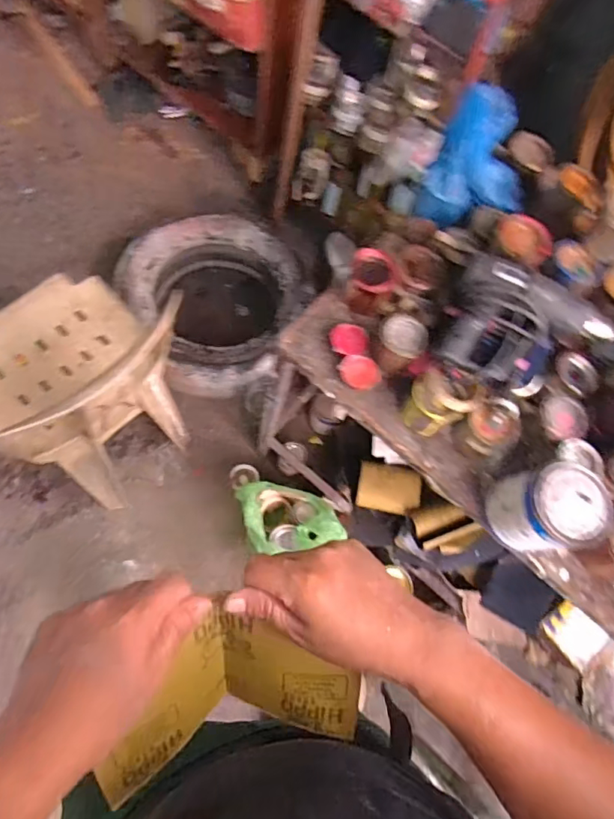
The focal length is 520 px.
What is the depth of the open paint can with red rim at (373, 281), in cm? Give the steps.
Endpoints: (370, 247), (370, 315)
Actual size ≈ 10.6 cm
Apparent size = 315 - 247 = 68 px
Depth = focal length * actual size / apparent size = 520 * 10.6 / 68 = 81.1 cm
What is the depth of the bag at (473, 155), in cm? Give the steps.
Endpoints: (466, 88), (466, 215)
Actual size ≈ 21.0 cm
Apparent size = 215 - 88 = 127 px
Depth = focal length * actual size / apparent size = 520 * 21.0 / 127 = 86.0 cm
